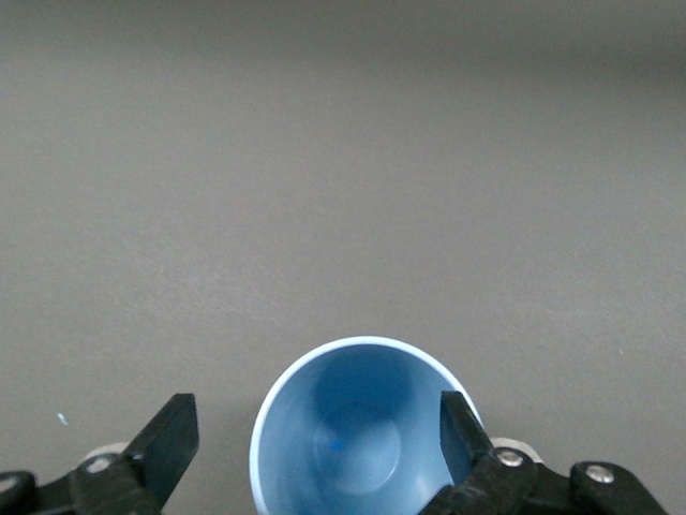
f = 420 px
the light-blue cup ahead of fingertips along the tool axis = 2 inches.
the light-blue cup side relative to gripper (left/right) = Right.
